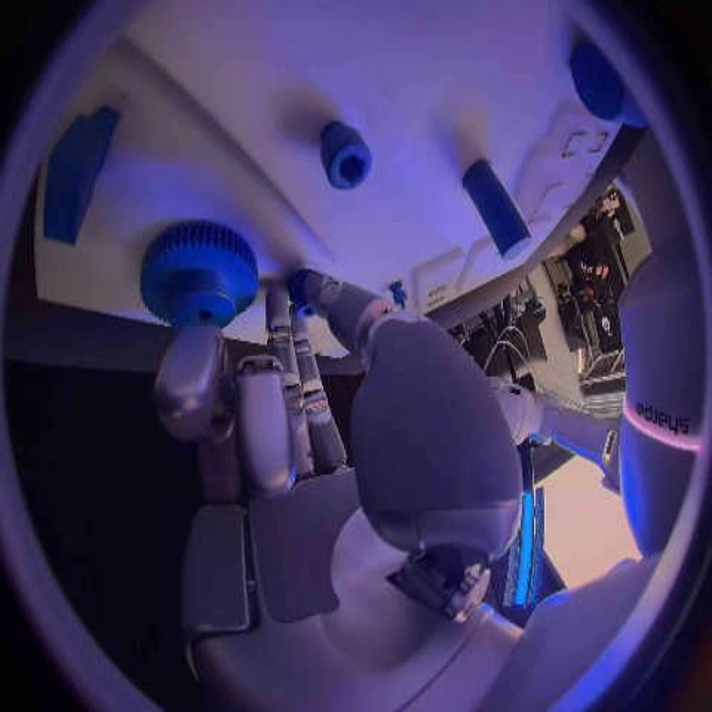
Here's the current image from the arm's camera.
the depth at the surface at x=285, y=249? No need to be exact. Roughly 10 centimeters from the viewpoint.
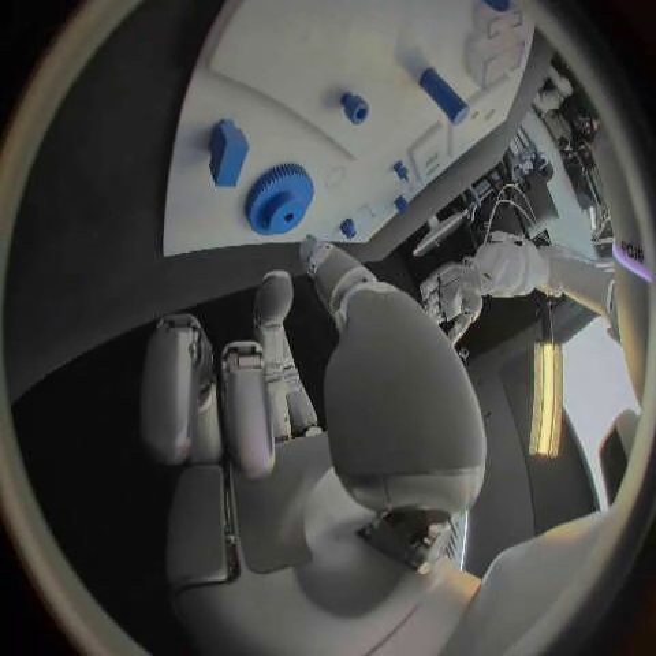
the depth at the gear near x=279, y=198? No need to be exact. Roughly 12 centimeters from the viewpoint.
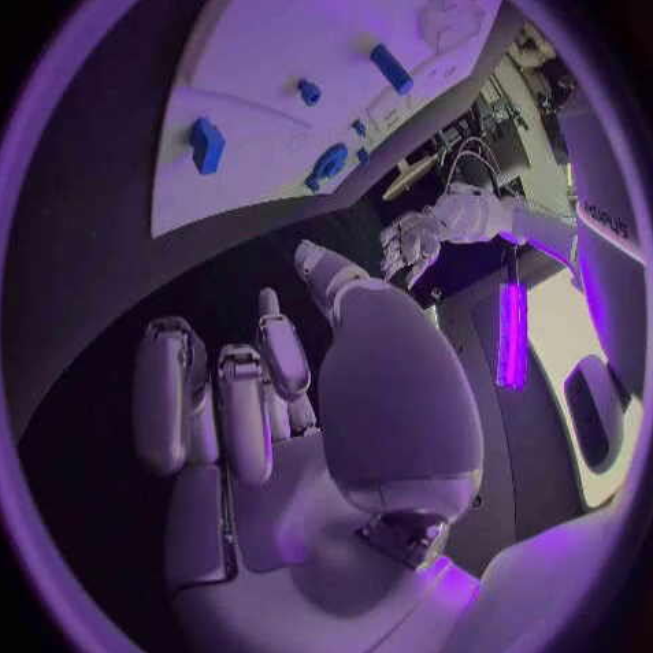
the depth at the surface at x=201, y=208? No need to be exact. Roughly 14 centimeters from the viewpoint.
